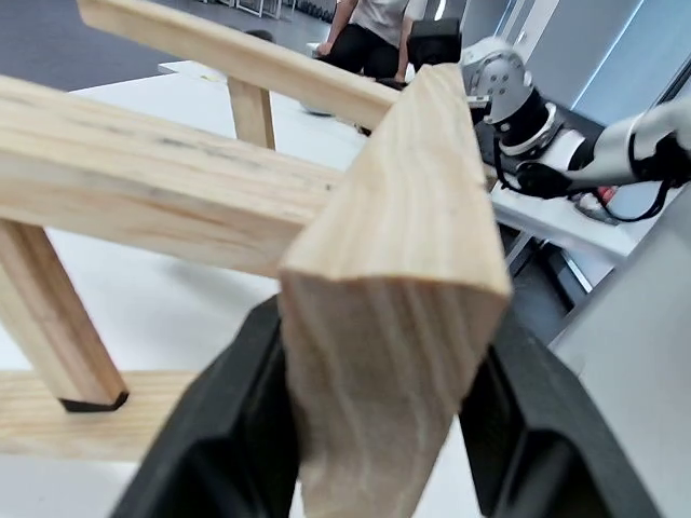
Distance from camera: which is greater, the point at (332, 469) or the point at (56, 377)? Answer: The point at (56, 377)
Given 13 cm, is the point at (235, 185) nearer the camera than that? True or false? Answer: True
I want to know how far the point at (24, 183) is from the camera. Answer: 6.7 cm
